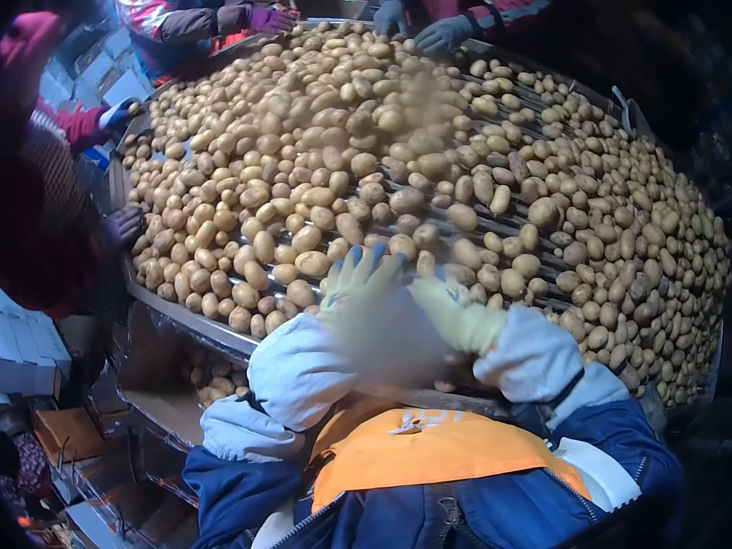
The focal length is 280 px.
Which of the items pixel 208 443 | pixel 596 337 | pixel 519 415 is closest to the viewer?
pixel 208 443

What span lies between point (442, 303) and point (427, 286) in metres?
0.047

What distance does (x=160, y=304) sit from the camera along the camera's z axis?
1.517 feet

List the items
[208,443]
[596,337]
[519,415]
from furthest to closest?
1. [596,337]
2. [519,415]
3. [208,443]

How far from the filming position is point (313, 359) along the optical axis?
303 millimetres

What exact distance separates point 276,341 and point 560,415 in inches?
14.38

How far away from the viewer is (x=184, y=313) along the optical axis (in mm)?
462

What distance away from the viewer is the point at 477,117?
0.566m

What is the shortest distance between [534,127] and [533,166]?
0.182m

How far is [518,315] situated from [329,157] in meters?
0.429

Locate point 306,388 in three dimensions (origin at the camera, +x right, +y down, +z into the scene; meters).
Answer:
(-0.065, 0.125, 0.284)

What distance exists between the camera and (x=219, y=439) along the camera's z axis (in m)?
0.248

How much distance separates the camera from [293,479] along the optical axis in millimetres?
229

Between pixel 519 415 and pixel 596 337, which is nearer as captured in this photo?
pixel 519 415

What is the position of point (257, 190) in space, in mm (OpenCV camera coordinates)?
(-212, -163, 502)

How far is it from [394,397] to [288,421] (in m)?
0.195

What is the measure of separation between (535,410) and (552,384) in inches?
2.06

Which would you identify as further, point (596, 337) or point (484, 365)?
point (596, 337)

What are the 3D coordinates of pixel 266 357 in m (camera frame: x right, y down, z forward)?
(-0.114, 0.096, 0.300)

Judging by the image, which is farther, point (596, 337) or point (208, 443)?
point (596, 337)

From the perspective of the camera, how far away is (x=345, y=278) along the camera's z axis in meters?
0.397

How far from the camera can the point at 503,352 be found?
0.945ft

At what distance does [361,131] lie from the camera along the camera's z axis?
510 mm
